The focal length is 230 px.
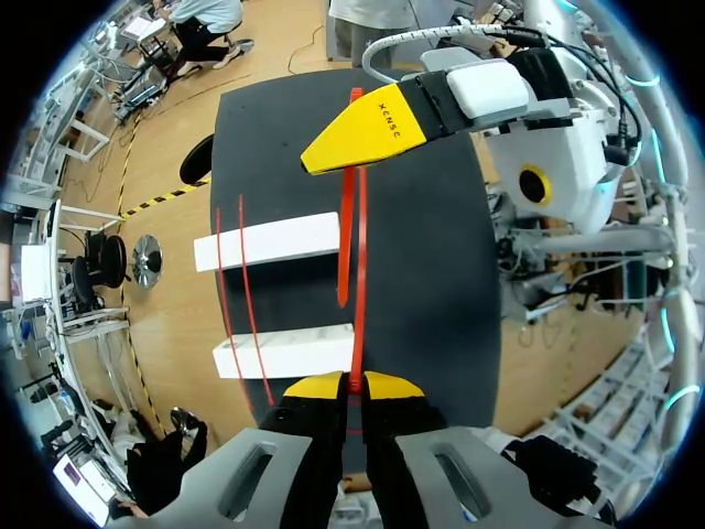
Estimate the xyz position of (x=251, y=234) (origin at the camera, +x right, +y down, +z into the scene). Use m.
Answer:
(-0.183, -0.066, 0.371)

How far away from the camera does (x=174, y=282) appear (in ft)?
3.872

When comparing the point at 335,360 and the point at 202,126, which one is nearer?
the point at 335,360

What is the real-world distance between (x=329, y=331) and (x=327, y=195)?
28.7 cm

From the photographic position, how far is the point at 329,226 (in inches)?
15.01

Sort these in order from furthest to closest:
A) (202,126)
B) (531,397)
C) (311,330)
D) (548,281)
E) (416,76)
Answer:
1. (531,397)
2. (202,126)
3. (548,281)
4. (311,330)
5. (416,76)

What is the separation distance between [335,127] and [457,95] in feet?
0.160

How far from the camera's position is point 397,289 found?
1.663 feet

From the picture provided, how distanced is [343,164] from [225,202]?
50.4 centimetres

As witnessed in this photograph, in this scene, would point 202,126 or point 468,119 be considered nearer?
point 468,119

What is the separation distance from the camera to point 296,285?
1.603ft

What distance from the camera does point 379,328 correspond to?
506 mm

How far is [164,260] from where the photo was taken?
1.169 meters

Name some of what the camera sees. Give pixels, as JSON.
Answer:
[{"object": "red tie", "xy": [360, 254]}]

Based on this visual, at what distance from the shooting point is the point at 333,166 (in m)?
0.086

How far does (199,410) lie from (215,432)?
8.52 inches

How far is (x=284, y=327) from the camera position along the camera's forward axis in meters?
0.488

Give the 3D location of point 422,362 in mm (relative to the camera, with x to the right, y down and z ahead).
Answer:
(155, 214, 517)
